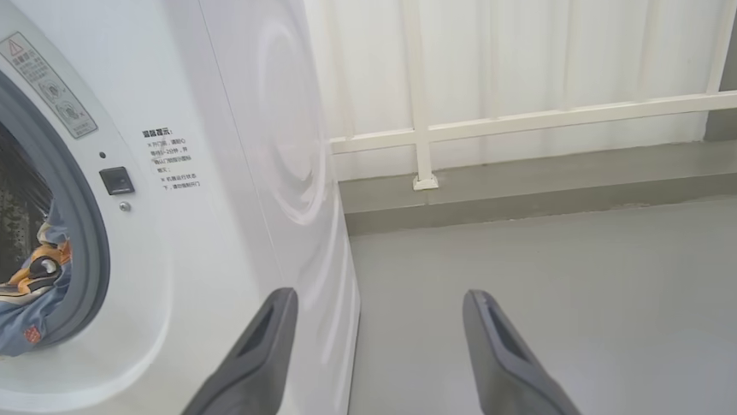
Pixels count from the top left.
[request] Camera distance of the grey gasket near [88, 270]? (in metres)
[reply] 0.392 metres
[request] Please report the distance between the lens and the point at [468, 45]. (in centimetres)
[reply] 116.4 centimetres
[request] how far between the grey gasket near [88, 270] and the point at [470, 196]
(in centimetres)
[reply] 96.2 centimetres
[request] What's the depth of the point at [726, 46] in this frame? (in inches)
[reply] 44.7 inches
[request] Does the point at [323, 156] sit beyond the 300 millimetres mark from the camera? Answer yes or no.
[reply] yes
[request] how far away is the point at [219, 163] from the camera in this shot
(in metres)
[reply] 0.330 metres
